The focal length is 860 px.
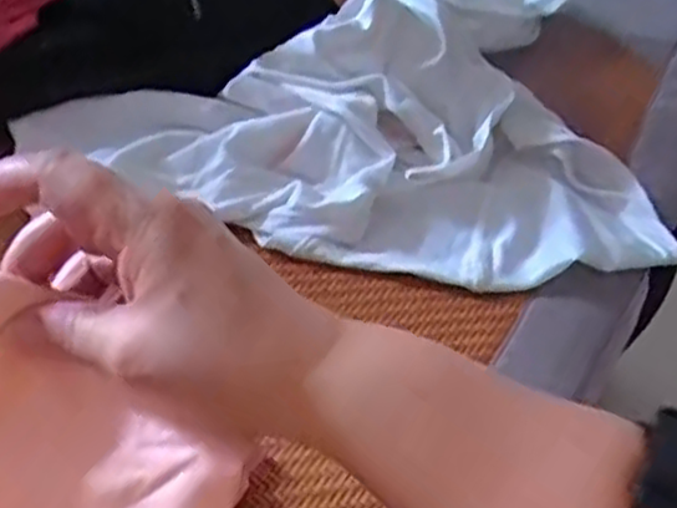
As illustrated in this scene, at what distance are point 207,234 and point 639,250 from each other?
0.293 metres

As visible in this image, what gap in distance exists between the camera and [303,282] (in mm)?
450

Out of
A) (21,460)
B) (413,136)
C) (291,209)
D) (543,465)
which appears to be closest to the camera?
(543,465)

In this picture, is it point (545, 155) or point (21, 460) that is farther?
point (545, 155)

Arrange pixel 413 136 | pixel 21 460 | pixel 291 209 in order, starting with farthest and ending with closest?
pixel 413 136 → pixel 291 209 → pixel 21 460

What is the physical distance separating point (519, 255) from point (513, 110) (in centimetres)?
11.3

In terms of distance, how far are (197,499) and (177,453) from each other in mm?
17

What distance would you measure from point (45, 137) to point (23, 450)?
0.241m

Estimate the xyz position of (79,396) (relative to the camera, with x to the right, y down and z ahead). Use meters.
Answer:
(-0.091, 0.050, 0.300)

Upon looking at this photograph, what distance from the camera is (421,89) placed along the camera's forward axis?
1.680ft

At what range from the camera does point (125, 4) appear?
0.516m

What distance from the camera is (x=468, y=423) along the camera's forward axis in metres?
0.264

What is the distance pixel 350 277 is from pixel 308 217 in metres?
0.040

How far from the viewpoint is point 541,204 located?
0.487 m

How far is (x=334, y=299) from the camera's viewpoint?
0.441m

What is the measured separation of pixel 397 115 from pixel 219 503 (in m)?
0.283

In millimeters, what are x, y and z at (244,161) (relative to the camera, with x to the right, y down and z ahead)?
(-52, -51, 475)

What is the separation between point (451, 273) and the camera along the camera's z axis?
1.490ft

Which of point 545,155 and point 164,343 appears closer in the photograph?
point 164,343

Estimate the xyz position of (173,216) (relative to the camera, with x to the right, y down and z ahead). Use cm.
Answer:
(-5.3, -1.2, 27.5)

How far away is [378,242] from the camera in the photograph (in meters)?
0.469

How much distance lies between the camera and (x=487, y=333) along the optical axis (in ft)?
1.427

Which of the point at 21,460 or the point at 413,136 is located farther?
the point at 413,136
